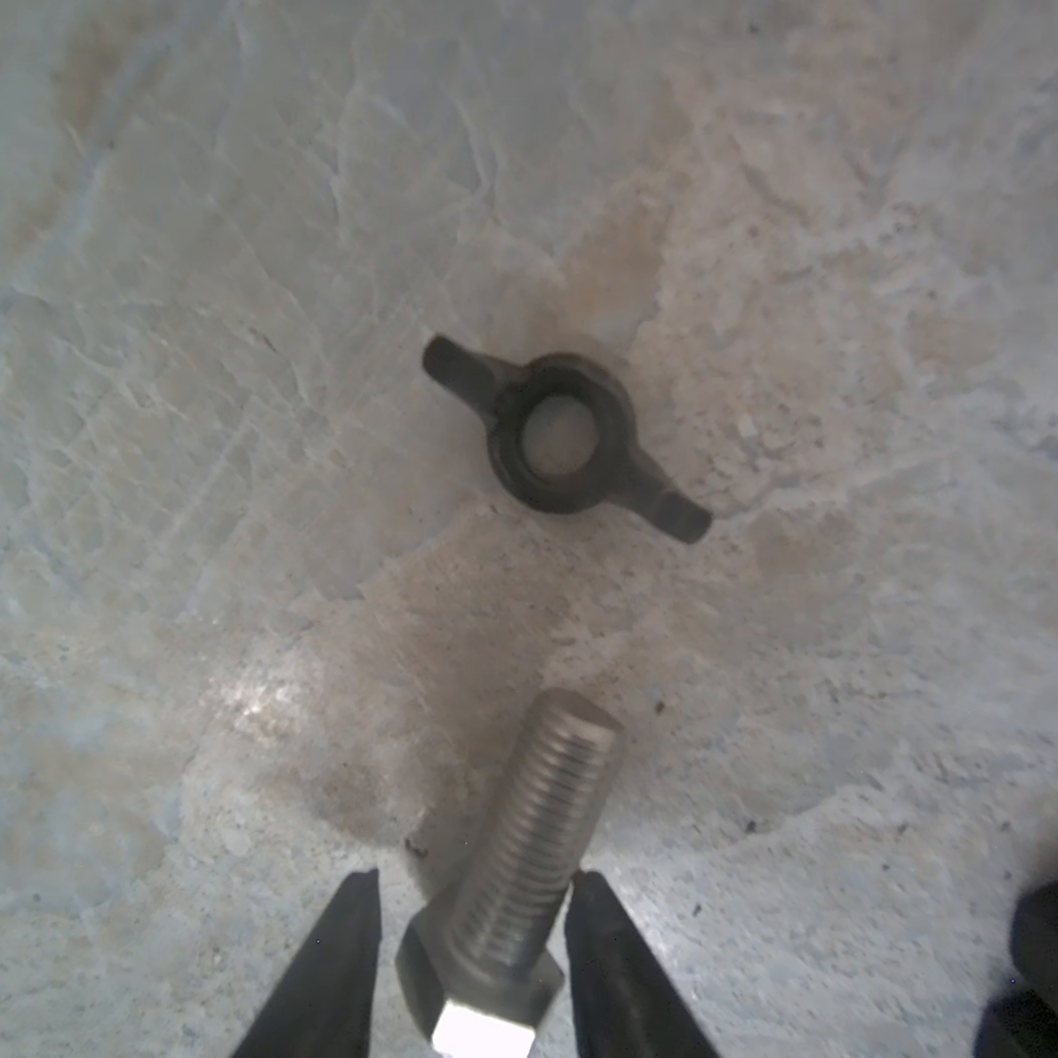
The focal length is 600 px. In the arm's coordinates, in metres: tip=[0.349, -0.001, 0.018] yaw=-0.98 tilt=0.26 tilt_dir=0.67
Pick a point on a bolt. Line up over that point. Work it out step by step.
Bolt: at (479, 974)
Spot straight below the gripper: (469, 882)
Gap right in the picture ~ 0.001 m
Gap up in the picture ~ -0.009 m
Picture right, in the arm's axes = (cos(yaw), sin(yaw)) = (cos(-0.98), sin(-0.98)) = (0.557, -0.830)
Picture up, in the arm's axes = (-sin(yaw), cos(yaw)) = (0.830, 0.557)
Move = gap right * picture right + gap up * picture up = 0.001 * (0.557, -0.830) + (-0.009) * (0.830, 0.557) = (-0.007, -0.006) m
Target = tip + move = (0.349, -0.001) + (-0.007, -0.006) = (0.342, -0.007) m
Distance to move = sqrt((-0.007)**2 + (-0.006)**2) = 0.009 m
Already lined up (within 0.02 m)? 0.009 < 0.02, so yes
